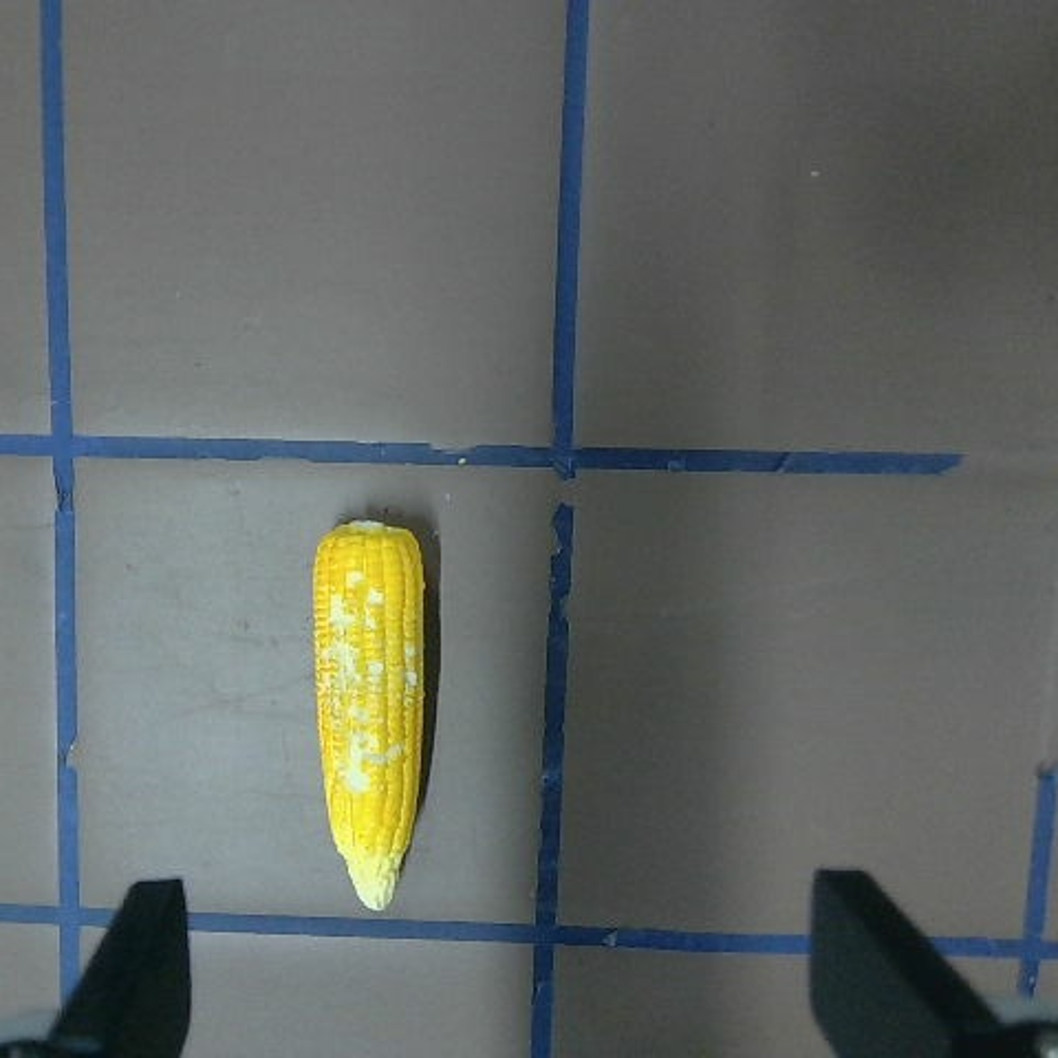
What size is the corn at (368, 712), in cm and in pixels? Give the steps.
Actual span ≈ 20.4 cm
Opposite edges: (368, 521), (368, 904)
Apparent span = 904 − 521 = 383 px
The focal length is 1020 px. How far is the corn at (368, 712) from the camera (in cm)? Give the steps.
Distance = focal length × actual span ÷ apparent span = 1020 × 20.4 ÷ 383 = 54.3 cm
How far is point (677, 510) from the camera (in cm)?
54.1
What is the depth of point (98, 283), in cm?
53.6
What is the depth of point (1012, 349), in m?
0.525
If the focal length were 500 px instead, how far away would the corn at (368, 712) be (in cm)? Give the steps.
Distance = focal length × actual span ÷ apparent span = 500 × 20.4 ÷ 383 = 26.6 cm
